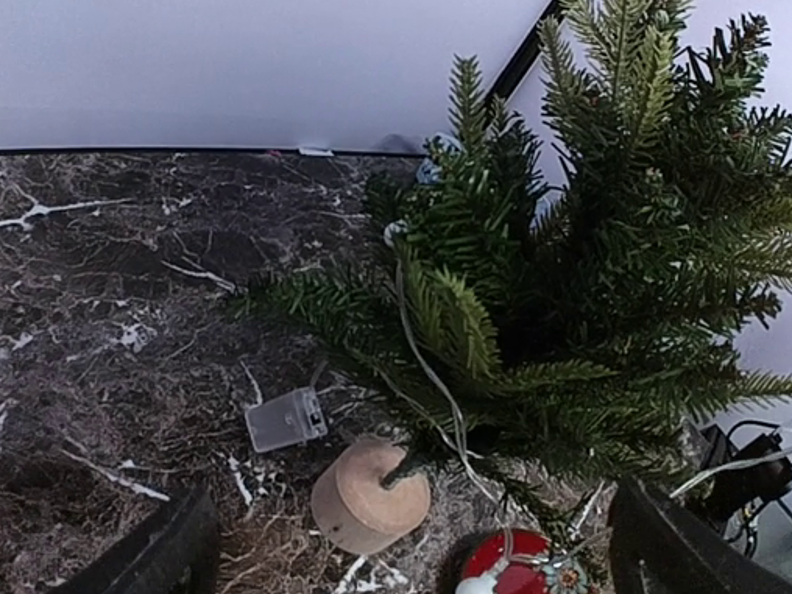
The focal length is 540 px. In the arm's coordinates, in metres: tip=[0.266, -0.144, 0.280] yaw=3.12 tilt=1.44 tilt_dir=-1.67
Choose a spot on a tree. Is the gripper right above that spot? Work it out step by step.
Tree: pixel (636, 258)
Where the gripper would land: below the image
Gap right in the image: about 0.071 m
Gap up in the image: about 0.094 m
Image right, in the arm's axes = (cos(yaw), sin(yaw)) = (cos(3.12), sin(3.12)) = (-1.000, 0.022)
Image up, in the arm's axes = (-sin(yaw), cos(yaw)) = (-0.022, -1.000)
Move = gap right * image right + gap up * image up = 0.071 * (-1.000, 0.022) + 0.094 * (-0.022, -1.000) = (-0.073, -0.092) m
Goal = tip + move = (0.266, -0.144) + (-0.073, -0.092) = (0.193, -0.236) m
Distance to move = sqrt((-0.073)^2 + (-0.092)^2) = 0.117 m
Lined up (within 0.02 m)? 0.117 >= 0.02, so no
